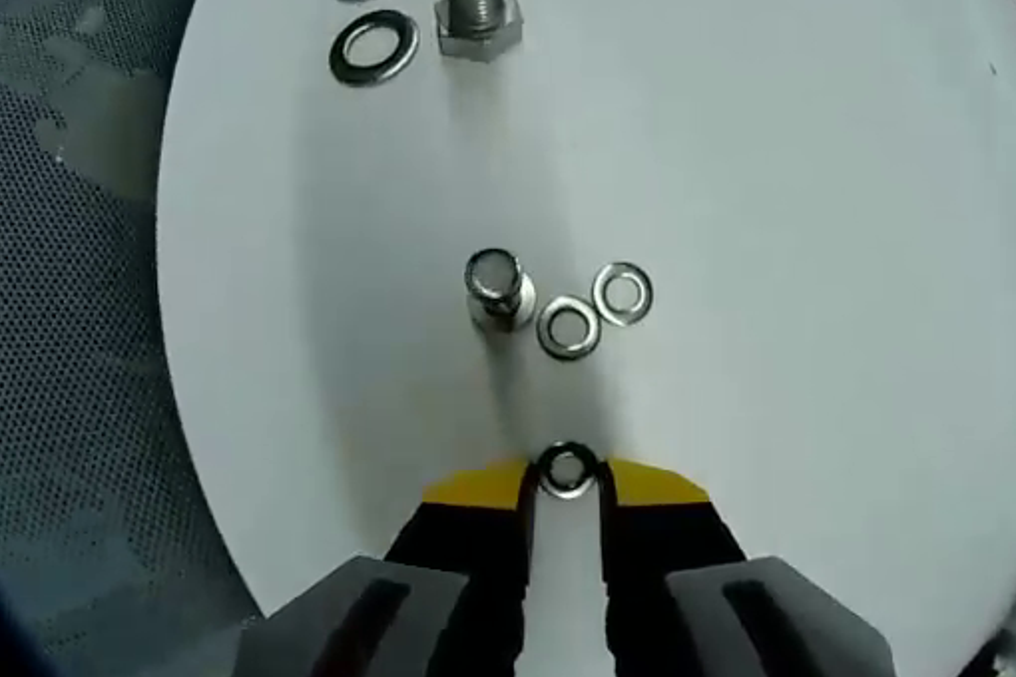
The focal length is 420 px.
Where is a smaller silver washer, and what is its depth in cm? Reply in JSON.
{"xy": [564, 349], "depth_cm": 12.5}
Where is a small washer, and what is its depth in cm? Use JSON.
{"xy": [351, 74], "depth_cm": 12.9}
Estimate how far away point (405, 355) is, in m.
0.12
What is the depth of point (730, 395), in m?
0.13
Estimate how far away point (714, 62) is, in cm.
14.3
